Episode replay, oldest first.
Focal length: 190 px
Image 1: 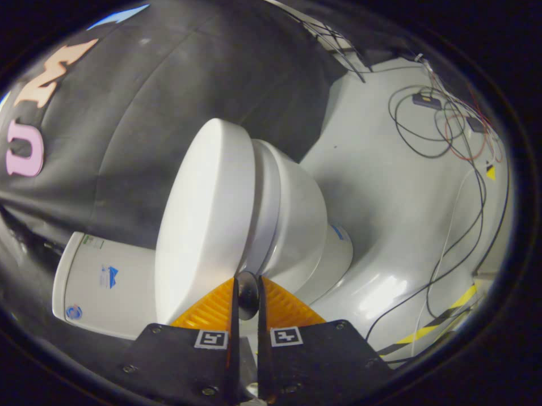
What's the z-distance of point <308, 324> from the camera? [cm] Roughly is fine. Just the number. 8
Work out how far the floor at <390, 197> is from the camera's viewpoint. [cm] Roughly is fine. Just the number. 50
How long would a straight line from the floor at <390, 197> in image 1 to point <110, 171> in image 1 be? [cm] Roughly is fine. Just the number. 96
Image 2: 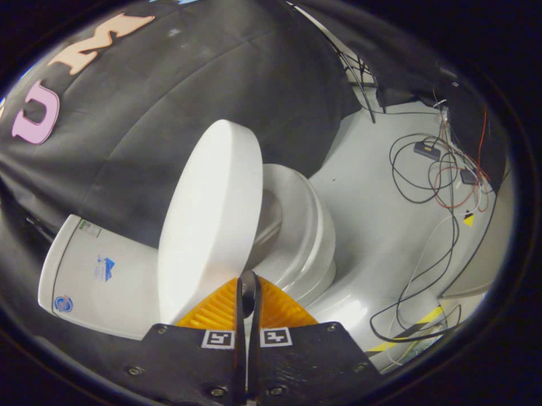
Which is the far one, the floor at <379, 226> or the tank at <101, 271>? floor
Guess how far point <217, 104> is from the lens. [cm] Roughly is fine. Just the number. 52
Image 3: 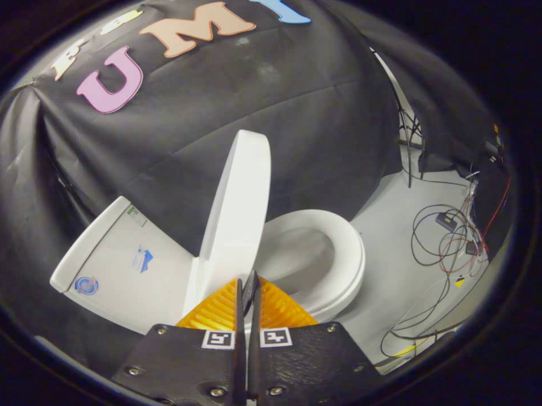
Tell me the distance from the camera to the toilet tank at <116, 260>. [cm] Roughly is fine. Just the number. 28
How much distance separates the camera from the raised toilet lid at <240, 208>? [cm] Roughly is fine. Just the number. 13
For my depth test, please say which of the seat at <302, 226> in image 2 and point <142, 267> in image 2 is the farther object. point <142, 267> in image 2
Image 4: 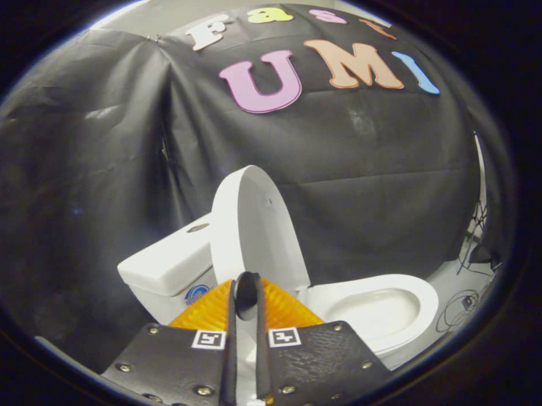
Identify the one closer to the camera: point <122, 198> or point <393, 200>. point <122, 198>
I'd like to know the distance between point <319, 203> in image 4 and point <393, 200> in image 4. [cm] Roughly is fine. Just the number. 30
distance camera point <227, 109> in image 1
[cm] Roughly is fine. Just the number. 53
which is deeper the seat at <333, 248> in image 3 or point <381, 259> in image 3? point <381, 259> in image 3
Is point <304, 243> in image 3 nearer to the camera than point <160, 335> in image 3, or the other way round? point <160, 335> in image 3
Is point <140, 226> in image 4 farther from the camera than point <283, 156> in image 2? no
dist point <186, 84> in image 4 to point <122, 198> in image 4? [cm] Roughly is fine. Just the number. 63
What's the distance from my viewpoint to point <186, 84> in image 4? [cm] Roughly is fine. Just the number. 61
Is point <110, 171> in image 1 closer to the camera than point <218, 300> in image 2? no
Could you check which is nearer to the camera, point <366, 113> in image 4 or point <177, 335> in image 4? point <177, 335> in image 4
